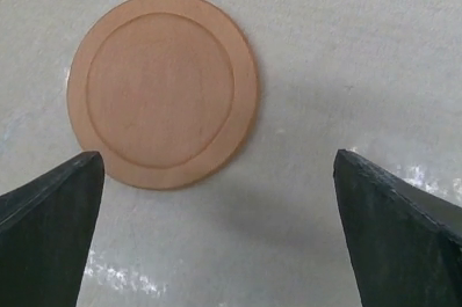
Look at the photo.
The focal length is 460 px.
[INFO] the tan coaster at [163, 93] L-R distance from jaws: 25 mm to the left.
[INFO] tool tip to the tan coaster at [163, 93] along axis: 56 mm.
